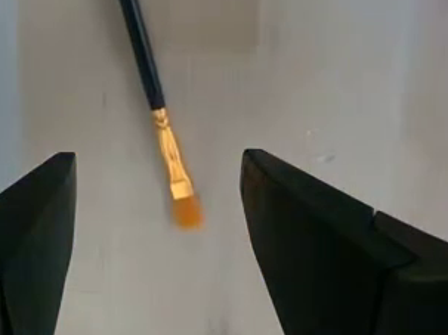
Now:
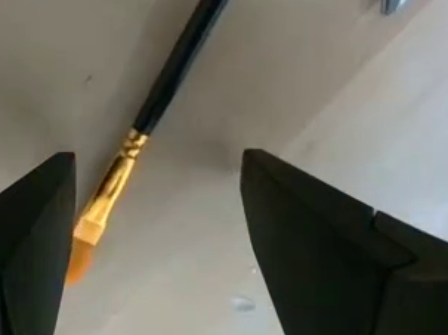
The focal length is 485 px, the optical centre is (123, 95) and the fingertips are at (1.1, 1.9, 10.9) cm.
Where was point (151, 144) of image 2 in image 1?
[170, 110]
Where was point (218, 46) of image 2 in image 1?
[157, 9]
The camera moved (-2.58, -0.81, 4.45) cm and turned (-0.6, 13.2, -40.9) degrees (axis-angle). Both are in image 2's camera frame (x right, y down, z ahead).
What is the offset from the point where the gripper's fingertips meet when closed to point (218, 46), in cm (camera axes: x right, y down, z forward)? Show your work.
In image 1: (157, 9)
Lens distortion: small
Corrected for the turn = (157, 9) rotated by (0.6, -13.2, 40.9) degrees = (104, 9)
Disparity in x = 104 − 218 = -114 px
Pixels from centre = 104 − 123 = -19 px
Depth = (focal length × move right − pixels from centre × move ahead) / disparity = (485 × (-2.58) − (-19) × 4.45) / (-114) = (-1251.3 − (-84.55)) / (-114) = -1166.75 / (-114) = 10.2 cm
Right of the camera = (x − centre x) × depth / focal length = (218 − 123) × 10.2 / 485 = 2.0 cm
Down from the camera = (y − centre y) × depth / focal length = (46 − 95) × 10.2 / 485 = -1.0 cm
Offset = (right, down, depth) − fingertips = (2.0, -1.0, 10.2) − (1.1, 1.9, 10.9) = (0.9, -2.9, -0.7) cm
Between the fingers? no
